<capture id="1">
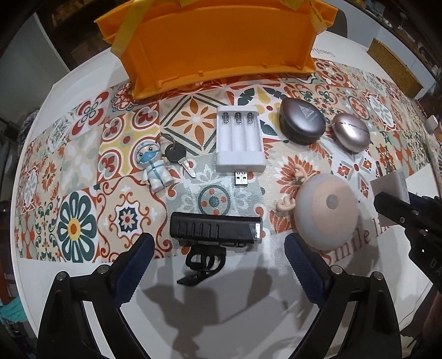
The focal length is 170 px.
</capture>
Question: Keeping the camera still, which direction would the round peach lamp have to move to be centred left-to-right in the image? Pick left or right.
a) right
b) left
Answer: b) left

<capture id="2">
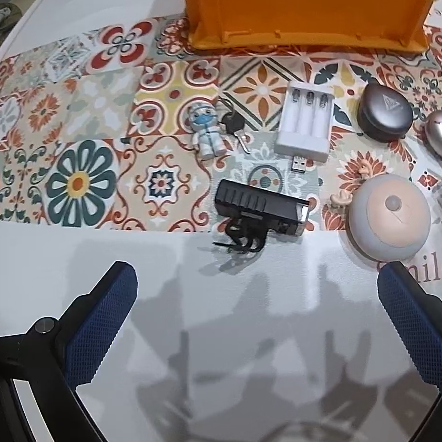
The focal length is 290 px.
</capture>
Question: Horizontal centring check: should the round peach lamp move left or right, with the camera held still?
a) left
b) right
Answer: a) left

